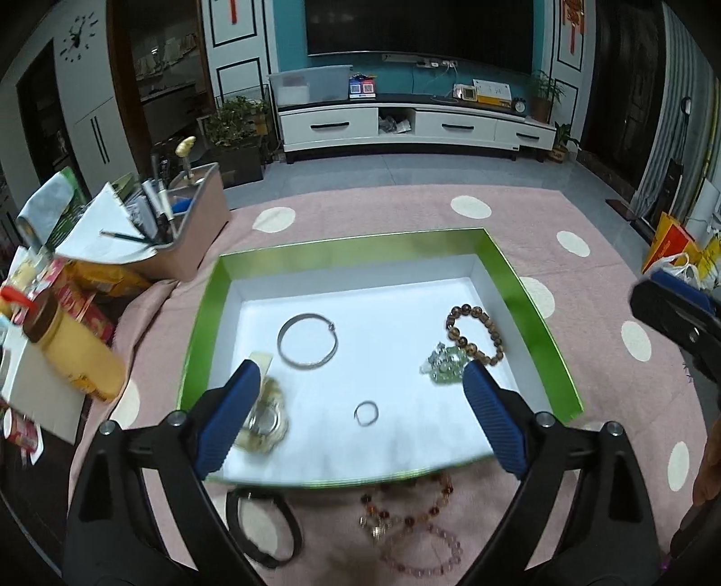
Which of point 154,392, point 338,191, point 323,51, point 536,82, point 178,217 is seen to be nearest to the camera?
point 154,392

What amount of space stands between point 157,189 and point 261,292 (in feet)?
0.741

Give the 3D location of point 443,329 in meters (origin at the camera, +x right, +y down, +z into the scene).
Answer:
(0.083, 0.044, 0.266)

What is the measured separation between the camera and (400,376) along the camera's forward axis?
23.5cm

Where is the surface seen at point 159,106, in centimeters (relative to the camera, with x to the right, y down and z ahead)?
(-209.9, -187.4, 185.2)

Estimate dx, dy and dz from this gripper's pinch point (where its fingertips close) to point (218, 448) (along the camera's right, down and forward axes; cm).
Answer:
(-4.5, 1.7, -6.2)

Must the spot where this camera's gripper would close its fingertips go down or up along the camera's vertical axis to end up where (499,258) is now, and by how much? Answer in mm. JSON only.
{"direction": "up", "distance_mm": 61}

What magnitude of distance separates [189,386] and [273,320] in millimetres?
127

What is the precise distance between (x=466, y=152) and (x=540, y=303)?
1.813 m

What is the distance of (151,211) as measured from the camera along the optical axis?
0.293 m

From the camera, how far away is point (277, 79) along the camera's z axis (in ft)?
4.029

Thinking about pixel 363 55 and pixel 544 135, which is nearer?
pixel 363 55

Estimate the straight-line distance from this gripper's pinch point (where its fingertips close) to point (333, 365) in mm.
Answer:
123

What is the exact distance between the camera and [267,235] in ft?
1.265

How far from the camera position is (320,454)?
189mm

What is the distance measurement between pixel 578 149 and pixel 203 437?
124.59 inches

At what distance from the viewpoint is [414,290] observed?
0.302m

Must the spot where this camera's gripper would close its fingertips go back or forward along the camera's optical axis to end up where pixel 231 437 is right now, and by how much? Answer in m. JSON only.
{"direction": "back", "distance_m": 0.052}

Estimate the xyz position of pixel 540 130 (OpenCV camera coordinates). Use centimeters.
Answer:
(135.1, -116.7, 151.2)

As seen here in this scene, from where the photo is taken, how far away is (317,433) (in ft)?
0.660

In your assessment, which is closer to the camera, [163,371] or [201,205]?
[163,371]

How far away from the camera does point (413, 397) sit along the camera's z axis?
0.221 meters

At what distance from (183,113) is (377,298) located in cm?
364.5

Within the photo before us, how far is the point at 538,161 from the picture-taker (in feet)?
5.832

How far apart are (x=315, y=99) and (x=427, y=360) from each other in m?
1.668

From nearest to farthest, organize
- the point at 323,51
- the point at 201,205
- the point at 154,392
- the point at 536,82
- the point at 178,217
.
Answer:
1. the point at 154,392
2. the point at 178,217
3. the point at 201,205
4. the point at 323,51
5. the point at 536,82

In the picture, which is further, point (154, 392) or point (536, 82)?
point (536, 82)
